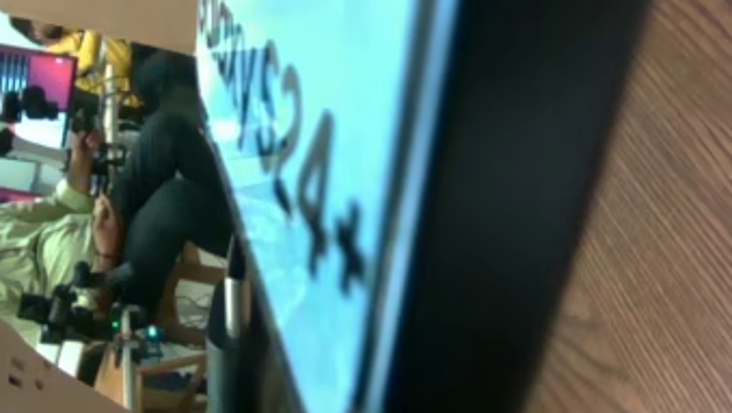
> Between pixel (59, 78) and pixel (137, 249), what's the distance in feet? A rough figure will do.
5
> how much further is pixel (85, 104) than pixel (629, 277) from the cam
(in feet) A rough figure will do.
8
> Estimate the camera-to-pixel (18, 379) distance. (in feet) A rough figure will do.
1
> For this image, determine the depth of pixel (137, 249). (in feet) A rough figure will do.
6
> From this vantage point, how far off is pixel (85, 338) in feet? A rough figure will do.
6
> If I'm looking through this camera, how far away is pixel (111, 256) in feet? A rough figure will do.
7
